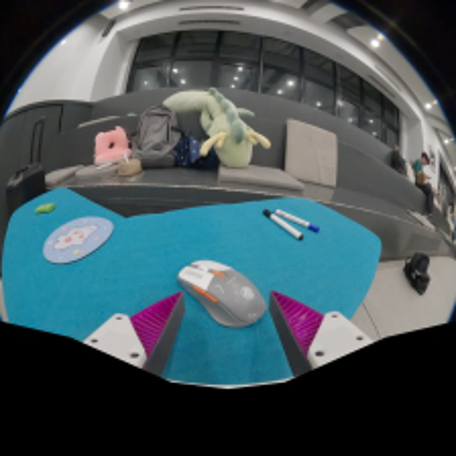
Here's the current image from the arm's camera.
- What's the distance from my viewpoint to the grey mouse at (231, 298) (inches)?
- 7.6 in
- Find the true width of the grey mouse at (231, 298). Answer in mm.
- 62 mm
